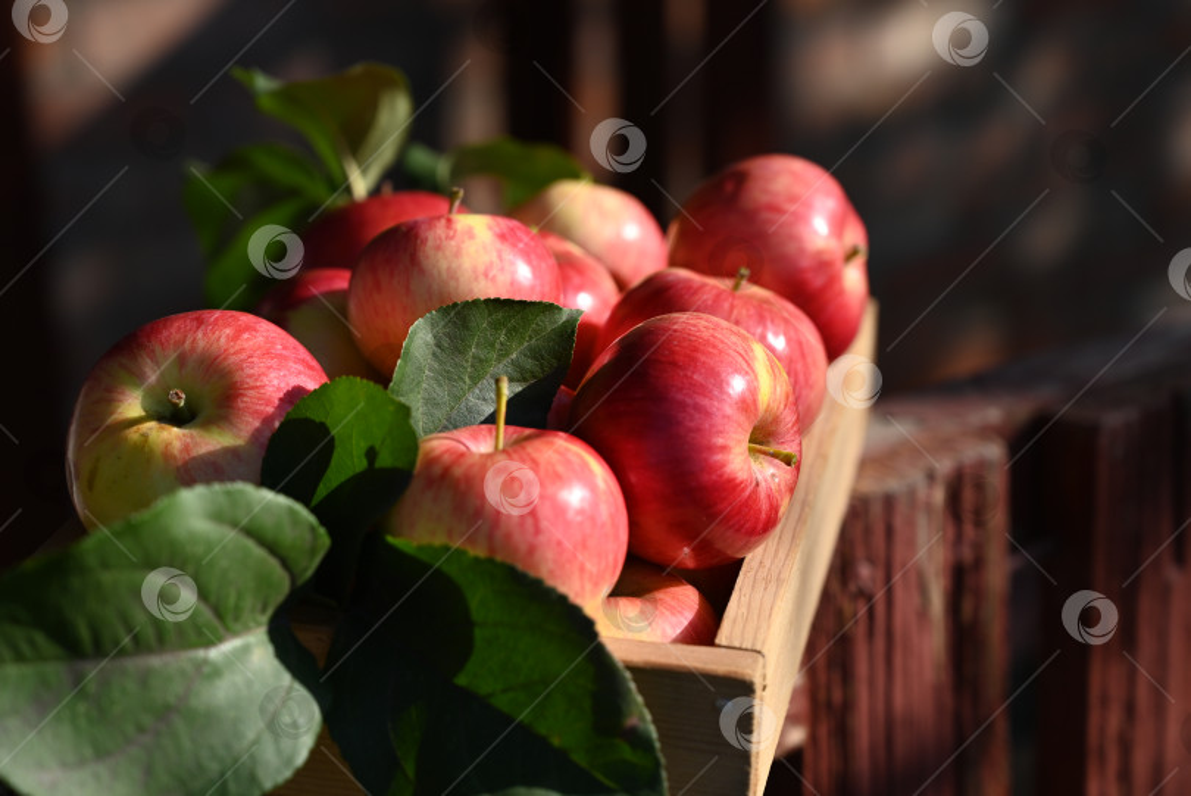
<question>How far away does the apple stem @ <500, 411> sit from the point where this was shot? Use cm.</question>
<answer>I'd estimate 50.9 cm.</answer>
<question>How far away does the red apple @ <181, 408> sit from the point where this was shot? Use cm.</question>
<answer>I'd estimate 52.7 cm.</answer>
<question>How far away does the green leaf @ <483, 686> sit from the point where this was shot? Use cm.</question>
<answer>I'd estimate 46.5 cm.</answer>
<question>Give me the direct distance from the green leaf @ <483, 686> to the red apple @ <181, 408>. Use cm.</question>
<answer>They're about 12.6 cm apart.</answer>
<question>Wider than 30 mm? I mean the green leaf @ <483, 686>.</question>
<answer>yes</answer>
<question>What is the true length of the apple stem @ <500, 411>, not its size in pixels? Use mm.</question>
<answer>Roughly 20 mm at its longest.</answer>
